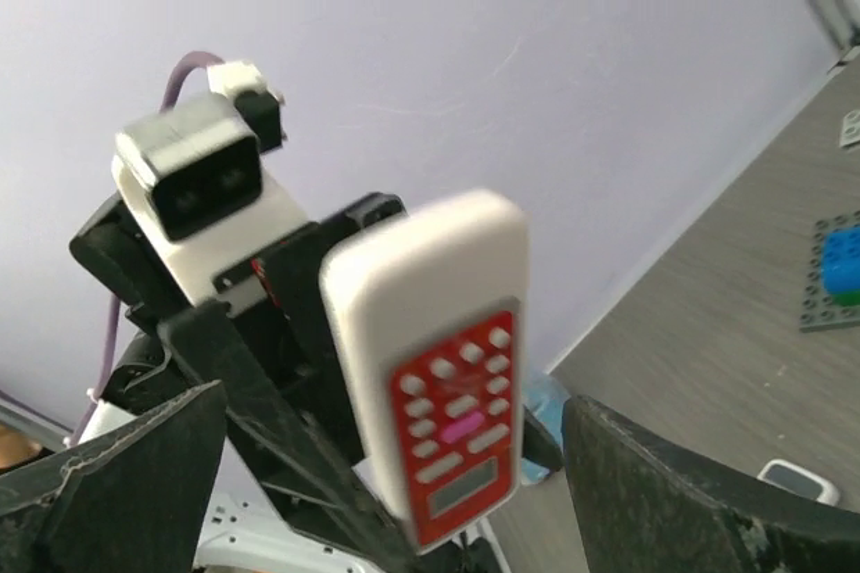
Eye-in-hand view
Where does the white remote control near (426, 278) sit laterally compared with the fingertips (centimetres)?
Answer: right: 0.8 centimeters
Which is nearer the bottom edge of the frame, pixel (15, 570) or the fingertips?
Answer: pixel (15, 570)
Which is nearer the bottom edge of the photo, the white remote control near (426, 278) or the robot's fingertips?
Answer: the robot's fingertips
